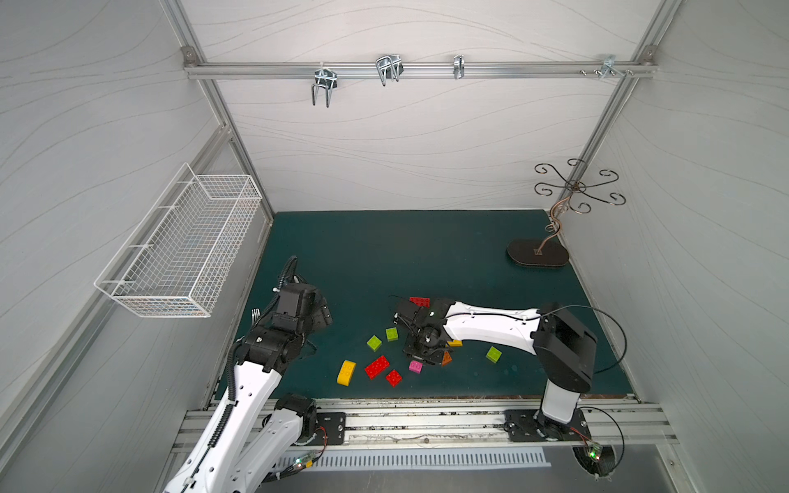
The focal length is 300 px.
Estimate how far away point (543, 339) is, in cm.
46.5
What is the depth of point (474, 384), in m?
0.826
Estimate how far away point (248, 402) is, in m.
0.445
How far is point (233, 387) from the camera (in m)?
0.449
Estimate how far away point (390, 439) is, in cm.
73.9
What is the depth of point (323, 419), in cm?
75.7
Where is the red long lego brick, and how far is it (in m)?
(375, 369), 0.826 m
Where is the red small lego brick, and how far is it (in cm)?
(394, 378), 81.3 cm
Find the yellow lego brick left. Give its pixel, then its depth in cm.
(348, 367), 83.2 cm
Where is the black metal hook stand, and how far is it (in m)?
(527, 252), 1.100 m
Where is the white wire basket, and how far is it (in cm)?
(178, 258), 69.9 cm
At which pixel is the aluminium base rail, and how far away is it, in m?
(381, 423), 0.762 m
